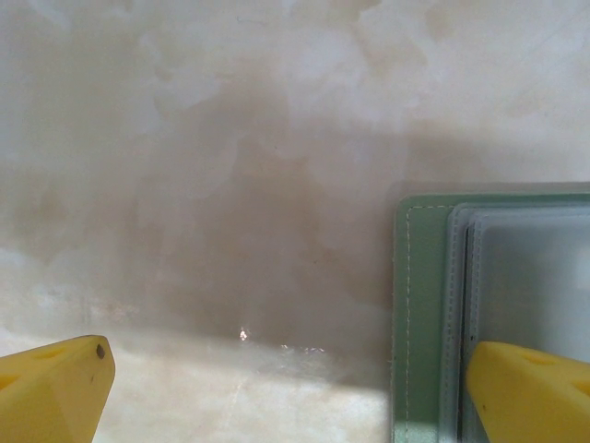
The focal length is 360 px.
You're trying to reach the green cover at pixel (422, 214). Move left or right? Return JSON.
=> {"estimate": "right"}
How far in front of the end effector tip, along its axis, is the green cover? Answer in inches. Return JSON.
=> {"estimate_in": 0.8}
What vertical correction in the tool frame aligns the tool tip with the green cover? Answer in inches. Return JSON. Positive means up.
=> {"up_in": 1.2}
